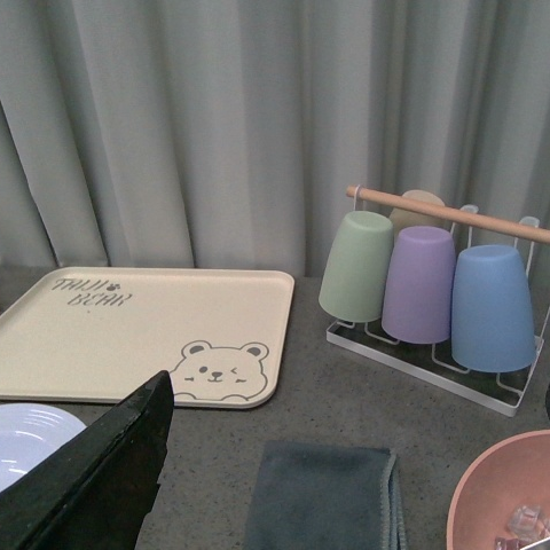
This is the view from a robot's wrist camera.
the pink bowl @ column 519, row 494 offset left or right of the gripper ... 0.138m right.
the pink bowl @ column 519, row 494 offset from fingertips along pointing direction ... 0.127m.
in-hand camera vertical offset from the gripper axis to the pink bowl @ column 519, row 494 ... 0.222m down.
